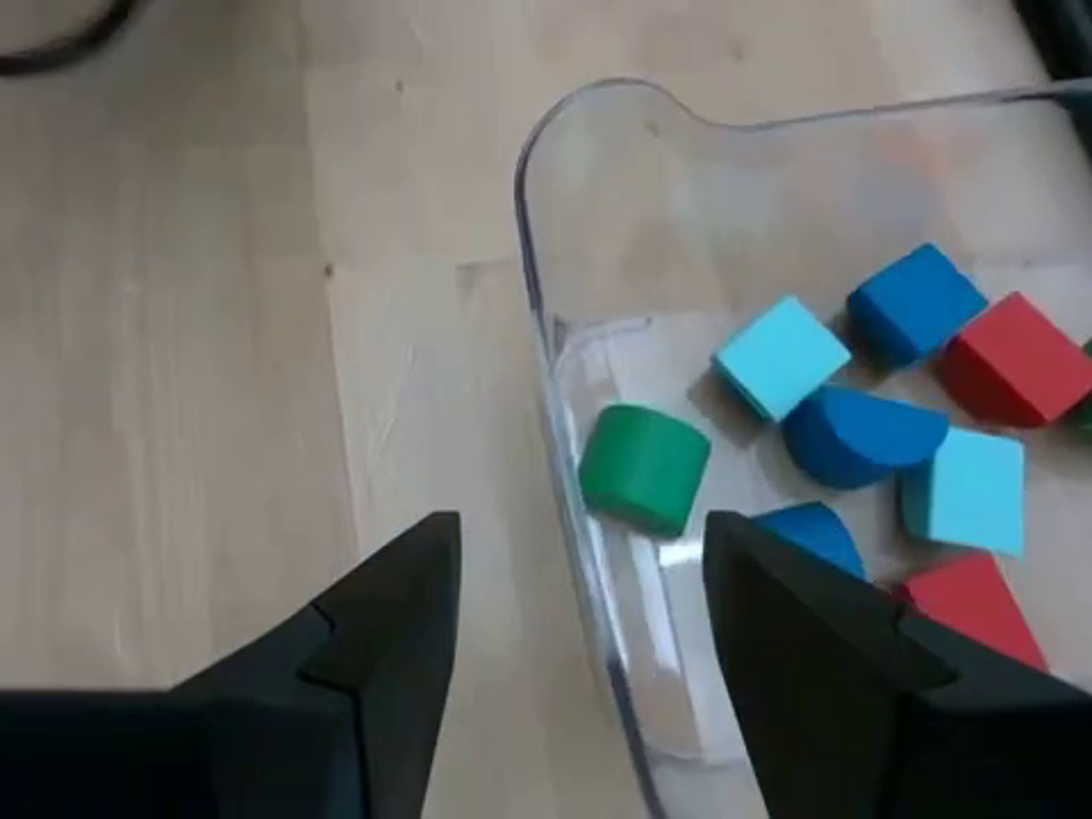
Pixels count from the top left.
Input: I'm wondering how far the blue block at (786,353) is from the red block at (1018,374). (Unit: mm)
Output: They're about 73 millimeters apart.
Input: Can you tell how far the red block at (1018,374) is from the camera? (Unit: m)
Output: It's 0.233 meters away.
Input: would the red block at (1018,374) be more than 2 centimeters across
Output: Yes
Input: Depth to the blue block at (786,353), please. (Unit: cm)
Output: Close to 23.7 centimeters.
